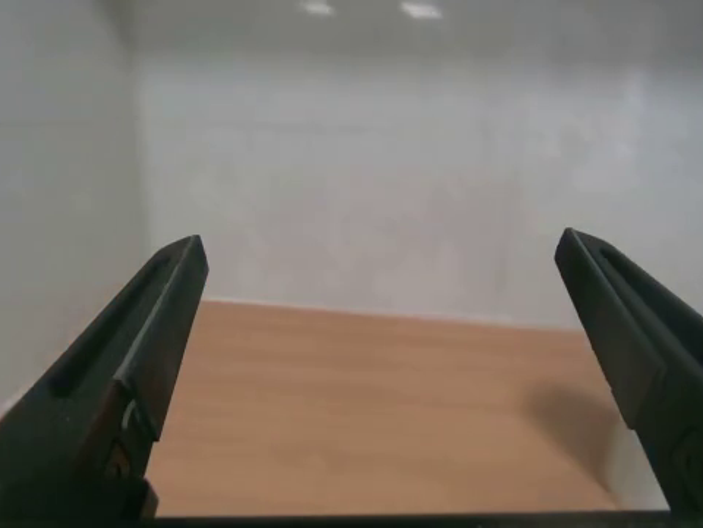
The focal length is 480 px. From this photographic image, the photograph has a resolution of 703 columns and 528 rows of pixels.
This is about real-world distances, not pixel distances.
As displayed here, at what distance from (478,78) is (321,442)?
725mm

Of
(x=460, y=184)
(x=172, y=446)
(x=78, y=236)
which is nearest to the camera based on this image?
(x=172, y=446)

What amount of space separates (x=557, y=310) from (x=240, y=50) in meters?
0.869

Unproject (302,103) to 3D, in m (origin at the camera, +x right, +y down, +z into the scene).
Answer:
(-0.099, -0.323, 0.958)

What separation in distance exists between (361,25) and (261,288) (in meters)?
0.587

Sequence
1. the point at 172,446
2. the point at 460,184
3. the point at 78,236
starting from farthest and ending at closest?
the point at 460,184 > the point at 78,236 > the point at 172,446

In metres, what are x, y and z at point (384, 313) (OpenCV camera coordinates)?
(0.075, 0.112, 1.084)

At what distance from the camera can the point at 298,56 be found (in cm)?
93.2

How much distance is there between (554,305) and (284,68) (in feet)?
2.520

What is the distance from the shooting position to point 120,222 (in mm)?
958

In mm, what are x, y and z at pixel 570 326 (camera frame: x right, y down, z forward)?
(491, 140, 1060)

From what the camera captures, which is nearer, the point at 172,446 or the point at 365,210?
the point at 172,446

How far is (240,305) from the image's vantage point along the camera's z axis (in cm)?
106.9

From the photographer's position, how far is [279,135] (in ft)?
3.215

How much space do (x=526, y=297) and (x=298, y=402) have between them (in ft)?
1.953

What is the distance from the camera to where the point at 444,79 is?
3.046 feet

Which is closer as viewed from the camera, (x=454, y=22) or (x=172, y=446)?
(x=172, y=446)

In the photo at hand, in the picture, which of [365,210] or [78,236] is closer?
[78,236]

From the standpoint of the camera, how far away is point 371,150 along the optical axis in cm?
97.8

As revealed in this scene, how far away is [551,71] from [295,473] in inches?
33.22

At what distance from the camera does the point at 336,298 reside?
1085mm

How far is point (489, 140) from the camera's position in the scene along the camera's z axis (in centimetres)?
95.8

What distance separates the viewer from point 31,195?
28.72 inches
